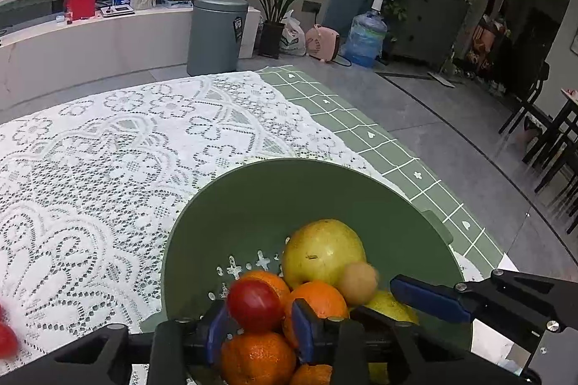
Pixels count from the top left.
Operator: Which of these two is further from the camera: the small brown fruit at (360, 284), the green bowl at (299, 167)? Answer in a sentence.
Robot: Comparing the green bowl at (299, 167) and the small brown fruit at (360, 284), the more distant object is the green bowl.
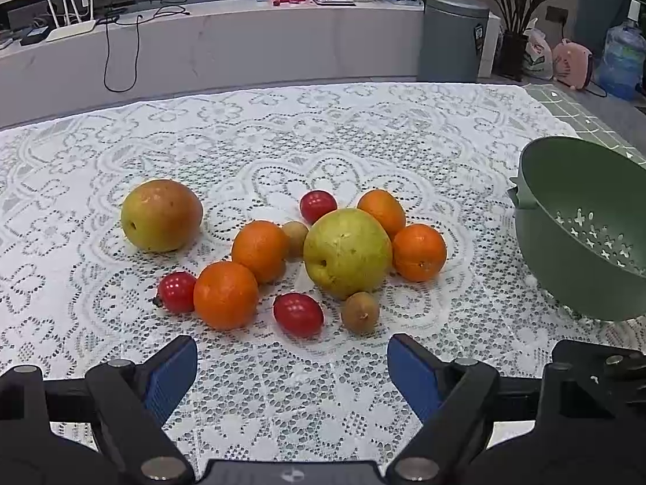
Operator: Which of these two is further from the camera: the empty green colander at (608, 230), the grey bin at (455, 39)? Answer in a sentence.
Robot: Comparing the grey bin at (455, 39) and the empty green colander at (608, 230), the more distant object is the grey bin.
